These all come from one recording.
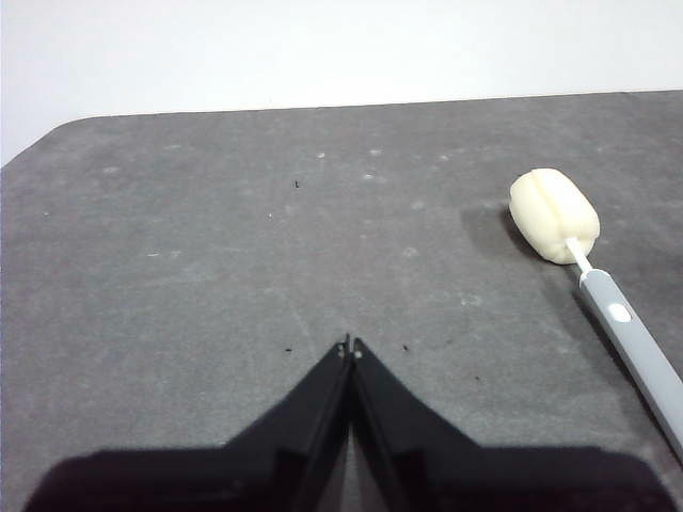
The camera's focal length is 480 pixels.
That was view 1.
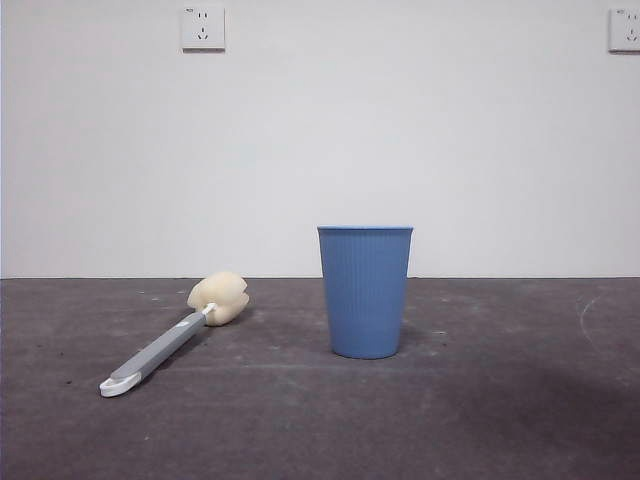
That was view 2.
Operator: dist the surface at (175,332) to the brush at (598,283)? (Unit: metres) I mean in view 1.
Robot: They're about 0.273 m apart.
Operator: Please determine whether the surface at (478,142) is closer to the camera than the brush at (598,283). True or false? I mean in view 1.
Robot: False
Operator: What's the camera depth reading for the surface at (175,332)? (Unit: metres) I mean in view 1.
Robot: About 0.313 m from the camera.
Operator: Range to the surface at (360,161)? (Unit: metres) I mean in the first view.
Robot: It's about 0.544 m away.
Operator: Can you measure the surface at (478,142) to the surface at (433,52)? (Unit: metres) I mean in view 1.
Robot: My estimate is 0.179 m.
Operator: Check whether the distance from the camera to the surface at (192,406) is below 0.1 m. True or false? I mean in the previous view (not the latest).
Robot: False
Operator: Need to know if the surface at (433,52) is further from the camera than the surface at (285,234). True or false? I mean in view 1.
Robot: True
